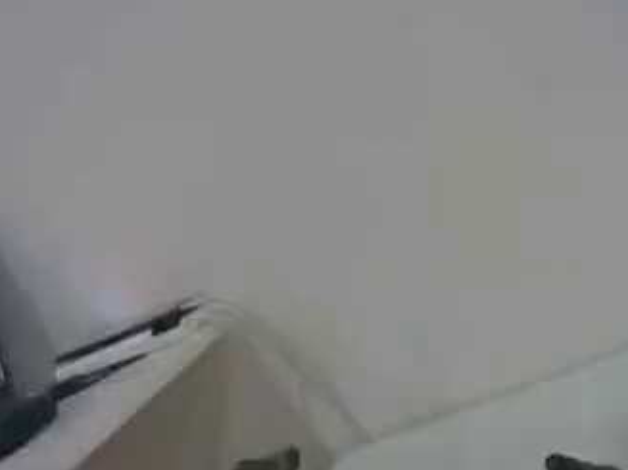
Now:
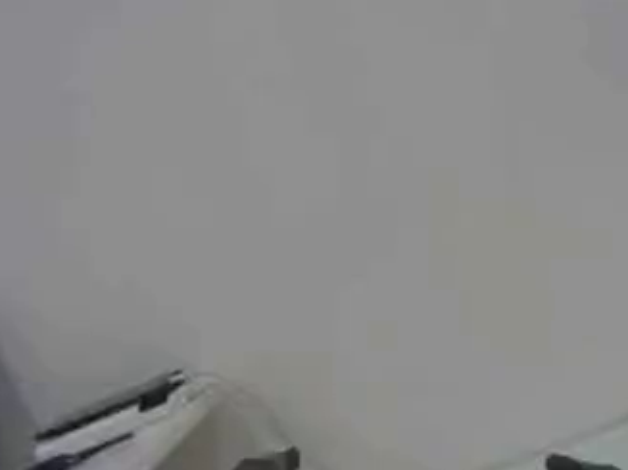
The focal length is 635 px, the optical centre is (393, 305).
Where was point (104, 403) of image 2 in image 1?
[120, 327]
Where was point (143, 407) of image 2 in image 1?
[156, 331]
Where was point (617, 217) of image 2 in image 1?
[622, 146]
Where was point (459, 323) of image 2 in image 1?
[463, 252]
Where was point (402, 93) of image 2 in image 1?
[408, 18]
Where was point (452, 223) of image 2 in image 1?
[457, 152]
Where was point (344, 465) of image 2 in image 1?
[350, 390]
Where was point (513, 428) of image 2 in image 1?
[514, 356]
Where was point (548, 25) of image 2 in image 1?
out of view
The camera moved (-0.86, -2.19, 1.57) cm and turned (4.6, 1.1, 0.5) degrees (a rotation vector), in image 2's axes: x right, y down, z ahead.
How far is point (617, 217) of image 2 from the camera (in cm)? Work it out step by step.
Match in image 1: (622, 146)
Lens distortion: small
Without the rotation = (622, 146) rotated by (-4.6, -1.1, -0.5) degrees = (603, 198)
Parallax in y = 198 - 217 = -19 px
Pixels from centre = 198 - 305 = -107 px
Depth = (focal length * move down - pixels from centre * move ahead) / parallax = (635 * (-2.19) - (-107) * 1.57) / (-19) = (-1390.65 - (-167.99)) / (-19) = -1222.66 / (-19) = 64.4 cm
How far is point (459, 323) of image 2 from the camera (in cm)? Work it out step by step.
Match in image 1: (463, 252)
Lens distortion: small
Without the rotation = (463, 252) rotated by (-4.6, -1.1, -0.5) degrees = (450, 303)
Parallax in y = 303 - 323 = -20 px
Pixels from centre = 303 - 305 = -2 px
Depth = (focal length * move down - pixels from centre * move ahead) / parallax = (635 * (-2.19) - (-2) * 1.57) / (-20) = (-1390.65 - (-3.14)) / (-20) = -1387.51 / (-20) = 69.4 cm
